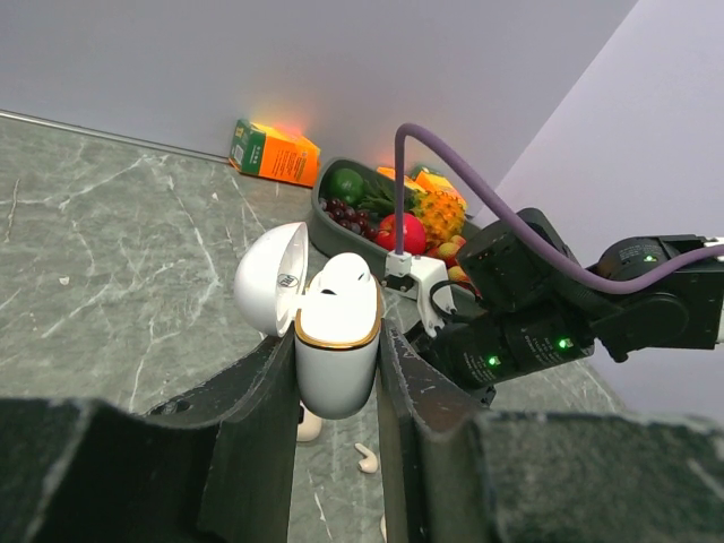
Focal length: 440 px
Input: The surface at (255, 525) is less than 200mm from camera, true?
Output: yes
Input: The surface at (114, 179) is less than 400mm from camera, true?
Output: no
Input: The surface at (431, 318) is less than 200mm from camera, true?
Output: no
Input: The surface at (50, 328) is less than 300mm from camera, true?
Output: no
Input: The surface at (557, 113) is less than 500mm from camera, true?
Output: no
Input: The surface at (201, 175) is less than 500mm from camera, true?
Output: no
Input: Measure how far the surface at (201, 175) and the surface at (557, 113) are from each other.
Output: 718mm
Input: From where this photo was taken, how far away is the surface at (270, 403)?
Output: 91mm
